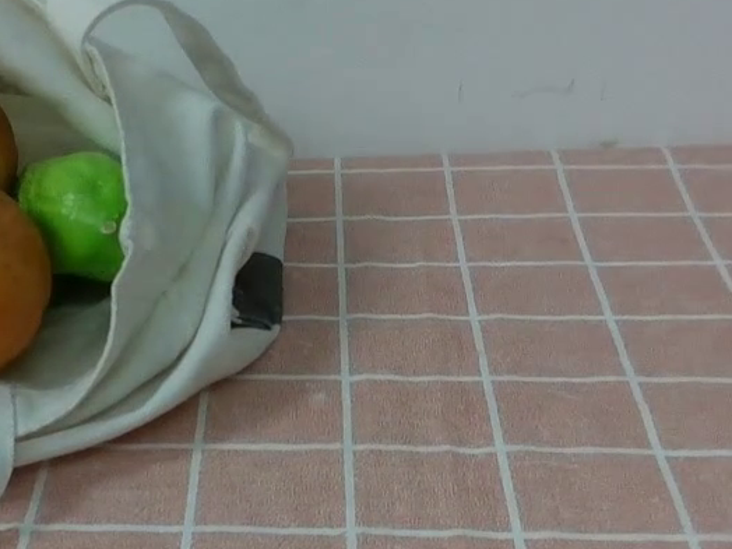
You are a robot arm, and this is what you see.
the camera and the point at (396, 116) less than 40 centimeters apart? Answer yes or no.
no
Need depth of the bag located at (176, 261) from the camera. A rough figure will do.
The depth is 39 centimeters.
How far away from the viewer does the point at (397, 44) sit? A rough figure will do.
I'd say 55 centimeters.
